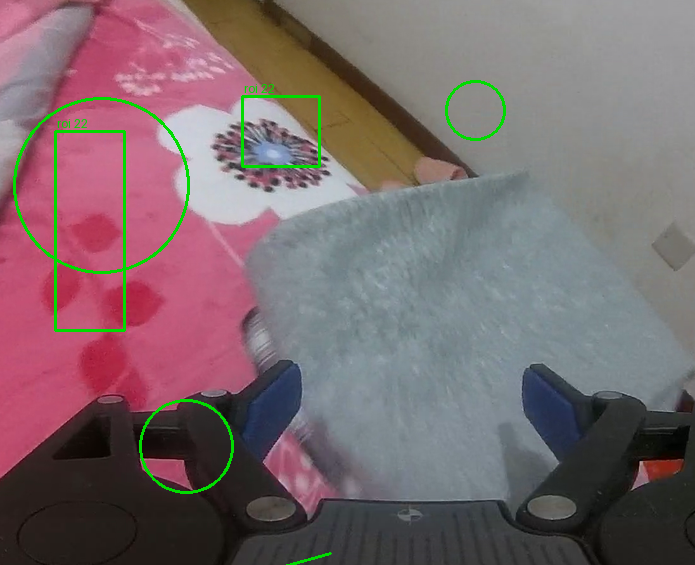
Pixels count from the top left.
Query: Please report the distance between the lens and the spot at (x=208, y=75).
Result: 62.5 cm.
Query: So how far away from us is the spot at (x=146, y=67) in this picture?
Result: 60.9 cm.
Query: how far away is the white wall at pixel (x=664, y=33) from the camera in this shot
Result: 67.3 cm.
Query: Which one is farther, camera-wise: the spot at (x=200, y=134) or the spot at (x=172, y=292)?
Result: The spot at (x=200, y=134).
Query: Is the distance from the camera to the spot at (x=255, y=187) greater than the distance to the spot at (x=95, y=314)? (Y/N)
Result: Y.
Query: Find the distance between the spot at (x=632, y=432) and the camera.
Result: 7.8 cm.
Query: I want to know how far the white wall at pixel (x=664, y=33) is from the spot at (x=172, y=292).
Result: 93.9 cm.
